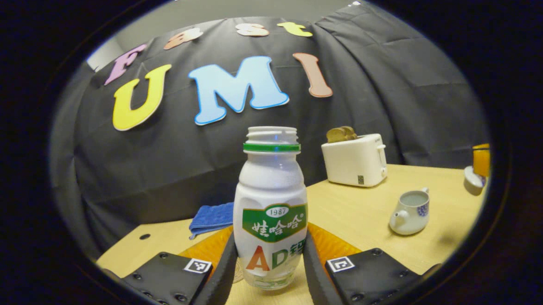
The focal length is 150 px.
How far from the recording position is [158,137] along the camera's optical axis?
0.40m

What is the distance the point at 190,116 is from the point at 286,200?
474mm

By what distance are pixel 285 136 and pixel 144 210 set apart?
0.64 metres

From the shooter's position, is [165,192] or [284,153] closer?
[284,153]

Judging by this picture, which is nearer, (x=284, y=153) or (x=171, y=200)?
(x=284, y=153)

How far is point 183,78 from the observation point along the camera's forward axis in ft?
1.38

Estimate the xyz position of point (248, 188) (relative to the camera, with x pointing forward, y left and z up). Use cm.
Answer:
(8.3, 1.3, -2.4)

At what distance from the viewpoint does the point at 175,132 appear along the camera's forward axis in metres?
0.41

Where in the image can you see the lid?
[472, 180]

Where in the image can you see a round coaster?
(237, 273)

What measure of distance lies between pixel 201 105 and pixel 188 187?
0.32m

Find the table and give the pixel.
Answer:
(364, 217)

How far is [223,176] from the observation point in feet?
1.48

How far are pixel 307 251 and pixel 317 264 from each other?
22mm

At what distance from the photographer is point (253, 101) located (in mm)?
465

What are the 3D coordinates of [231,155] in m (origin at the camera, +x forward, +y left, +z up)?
(0.455, 0.126, -0.008)

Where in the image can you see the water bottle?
(270, 212)

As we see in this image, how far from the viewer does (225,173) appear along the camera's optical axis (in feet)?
1.48

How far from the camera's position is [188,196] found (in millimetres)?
423

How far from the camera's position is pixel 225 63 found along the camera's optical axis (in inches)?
17.76
